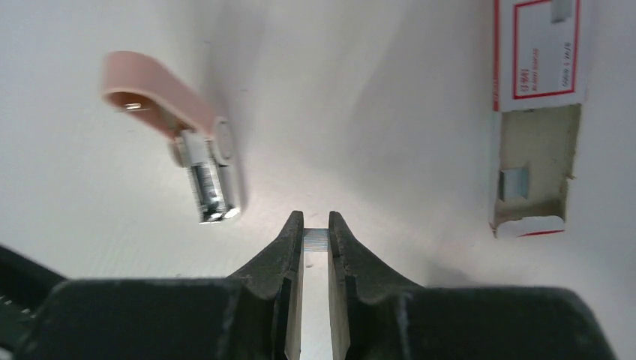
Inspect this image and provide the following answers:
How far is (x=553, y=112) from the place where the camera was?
0.533 ft

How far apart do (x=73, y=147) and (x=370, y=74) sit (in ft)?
0.61

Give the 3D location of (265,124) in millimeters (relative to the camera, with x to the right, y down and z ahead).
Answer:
(-31, -32, 183)

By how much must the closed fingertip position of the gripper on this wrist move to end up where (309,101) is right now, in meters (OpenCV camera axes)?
(-0.005, -0.061, 0.028)

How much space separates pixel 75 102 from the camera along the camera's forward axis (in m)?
0.19

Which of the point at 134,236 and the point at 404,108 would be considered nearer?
the point at 404,108

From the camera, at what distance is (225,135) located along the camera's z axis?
6.95 inches

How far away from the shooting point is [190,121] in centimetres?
14.2

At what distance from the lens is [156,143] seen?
192 mm

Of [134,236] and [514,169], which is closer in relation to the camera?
[514,169]

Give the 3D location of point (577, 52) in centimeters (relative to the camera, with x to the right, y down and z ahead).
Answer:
(11.7, -5.8, 14.6)

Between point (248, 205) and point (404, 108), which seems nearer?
point (404, 108)

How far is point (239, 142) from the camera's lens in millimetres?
188

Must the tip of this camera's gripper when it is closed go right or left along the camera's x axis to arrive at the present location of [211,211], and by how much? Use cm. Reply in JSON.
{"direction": "left", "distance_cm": 6.0}

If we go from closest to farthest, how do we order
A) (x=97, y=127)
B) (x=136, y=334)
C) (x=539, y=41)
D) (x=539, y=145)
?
1. (x=136, y=334)
2. (x=539, y=41)
3. (x=539, y=145)
4. (x=97, y=127)

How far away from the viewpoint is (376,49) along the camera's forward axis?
0.550 feet

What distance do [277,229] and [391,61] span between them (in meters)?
0.12

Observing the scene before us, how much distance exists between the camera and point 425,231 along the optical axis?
0.19 metres

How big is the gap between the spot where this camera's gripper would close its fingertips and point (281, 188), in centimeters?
5.0

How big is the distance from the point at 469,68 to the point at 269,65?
10.5cm

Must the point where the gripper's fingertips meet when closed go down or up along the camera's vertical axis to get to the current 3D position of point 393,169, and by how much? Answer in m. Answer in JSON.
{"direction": "up", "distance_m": 0.024}

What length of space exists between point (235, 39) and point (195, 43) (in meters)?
0.02

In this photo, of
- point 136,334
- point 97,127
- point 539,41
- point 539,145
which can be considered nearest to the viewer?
point 136,334

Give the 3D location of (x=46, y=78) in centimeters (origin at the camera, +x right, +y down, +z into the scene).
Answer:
(-16.1, -6.0, 18.7)

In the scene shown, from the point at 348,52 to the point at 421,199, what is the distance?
9.2cm

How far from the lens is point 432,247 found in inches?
7.67

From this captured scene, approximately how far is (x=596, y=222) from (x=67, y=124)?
1.039 feet
